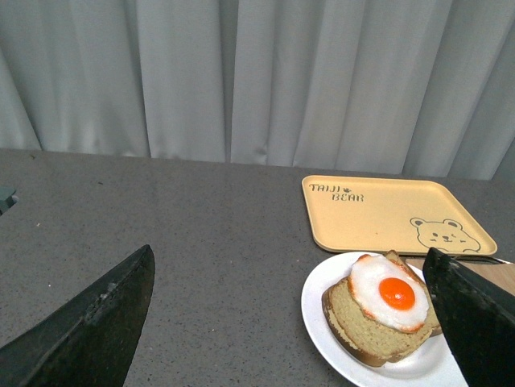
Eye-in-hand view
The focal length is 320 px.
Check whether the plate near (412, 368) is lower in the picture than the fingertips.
Yes.
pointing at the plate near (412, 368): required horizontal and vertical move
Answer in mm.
Right: 161 mm / down: 265 mm.
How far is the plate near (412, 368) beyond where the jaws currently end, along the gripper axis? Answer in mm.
130 mm.
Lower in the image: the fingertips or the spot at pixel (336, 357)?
The spot at pixel (336, 357).
